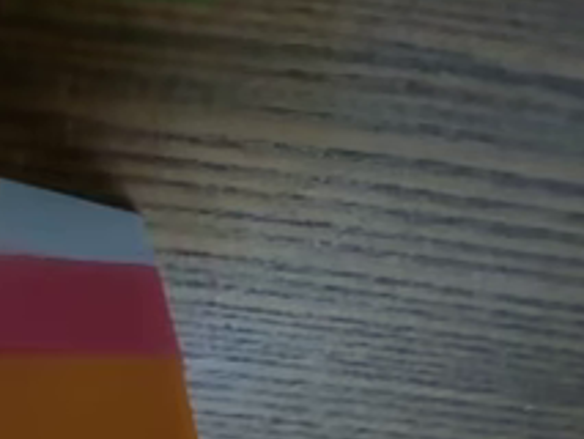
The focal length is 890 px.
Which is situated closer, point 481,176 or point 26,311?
point 26,311

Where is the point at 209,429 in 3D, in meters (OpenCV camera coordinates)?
(-0.015, 0.039, 0.165)

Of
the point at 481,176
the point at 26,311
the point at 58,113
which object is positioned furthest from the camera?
the point at 481,176

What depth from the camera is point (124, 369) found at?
0.093m

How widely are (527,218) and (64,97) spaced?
0.081 metres

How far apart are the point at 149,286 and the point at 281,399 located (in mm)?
60

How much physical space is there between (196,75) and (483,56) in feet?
0.148

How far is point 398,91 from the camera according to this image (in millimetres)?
152

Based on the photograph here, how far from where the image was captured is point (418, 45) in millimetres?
150

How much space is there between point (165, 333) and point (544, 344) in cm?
9.4

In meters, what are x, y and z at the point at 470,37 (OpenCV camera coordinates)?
(0.026, -0.028, 0.152)

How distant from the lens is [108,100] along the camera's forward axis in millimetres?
139

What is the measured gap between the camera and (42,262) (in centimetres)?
11.6

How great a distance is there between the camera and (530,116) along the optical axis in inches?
6.27

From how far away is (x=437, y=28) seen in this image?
15.0 centimetres

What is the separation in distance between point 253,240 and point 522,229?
1.80 inches

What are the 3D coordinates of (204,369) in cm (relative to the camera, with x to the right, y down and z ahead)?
(-1.6, 2.7, 16.0)

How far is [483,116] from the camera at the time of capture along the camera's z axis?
0.157 metres

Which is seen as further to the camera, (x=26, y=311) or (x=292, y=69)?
(x=292, y=69)

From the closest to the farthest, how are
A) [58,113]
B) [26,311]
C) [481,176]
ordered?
[26,311], [58,113], [481,176]

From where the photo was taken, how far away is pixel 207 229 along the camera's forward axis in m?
0.151

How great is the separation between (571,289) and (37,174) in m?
0.096
